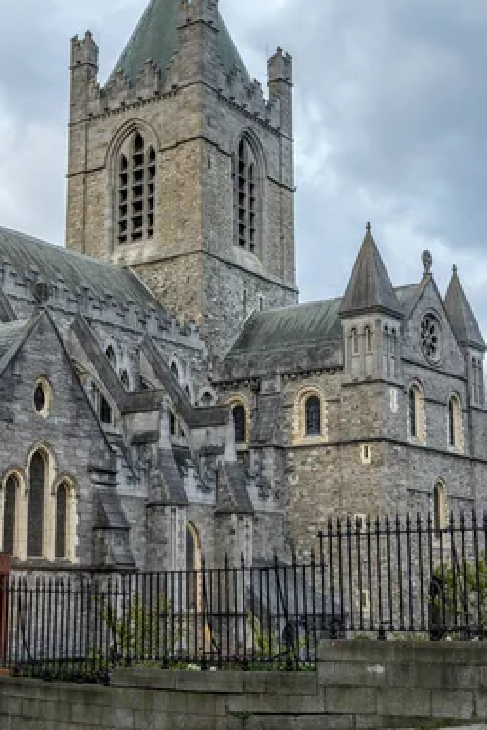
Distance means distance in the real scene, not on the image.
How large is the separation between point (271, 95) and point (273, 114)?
1484 mm

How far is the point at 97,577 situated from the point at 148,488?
802 centimetres

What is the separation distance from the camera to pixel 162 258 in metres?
51.3

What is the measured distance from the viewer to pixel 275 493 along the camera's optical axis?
4337 centimetres

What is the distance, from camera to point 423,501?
145ft

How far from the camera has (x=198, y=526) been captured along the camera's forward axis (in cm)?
3728

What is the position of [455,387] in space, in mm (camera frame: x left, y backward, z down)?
(-8676, -47982, 925)

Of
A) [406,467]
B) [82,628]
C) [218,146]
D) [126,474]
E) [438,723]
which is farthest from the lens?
[218,146]

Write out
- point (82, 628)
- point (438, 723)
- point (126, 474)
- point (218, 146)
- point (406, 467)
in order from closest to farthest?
point (438, 723), point (82, 628), point (126, 474), point (406, 467), point (218, 146)

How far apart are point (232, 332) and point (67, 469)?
2532cm

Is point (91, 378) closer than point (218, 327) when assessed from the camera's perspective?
Yes

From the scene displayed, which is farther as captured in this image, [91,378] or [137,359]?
[137,359]

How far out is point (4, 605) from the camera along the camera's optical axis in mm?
19135

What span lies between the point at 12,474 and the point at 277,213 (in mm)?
34082

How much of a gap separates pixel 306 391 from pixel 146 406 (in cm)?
1068

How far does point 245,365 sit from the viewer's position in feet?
158

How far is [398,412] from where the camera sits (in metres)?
43.5

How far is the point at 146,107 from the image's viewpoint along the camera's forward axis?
53.9 metres

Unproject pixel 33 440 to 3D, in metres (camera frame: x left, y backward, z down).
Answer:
(4.59, -25.17, 1.65)

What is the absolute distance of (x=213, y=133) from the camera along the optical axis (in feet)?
172

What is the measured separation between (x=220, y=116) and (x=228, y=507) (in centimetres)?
2206

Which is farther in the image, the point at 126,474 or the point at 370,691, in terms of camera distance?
the point at 126,474

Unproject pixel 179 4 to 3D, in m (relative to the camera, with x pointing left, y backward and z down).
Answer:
(3.07, -55.17, -17.20)
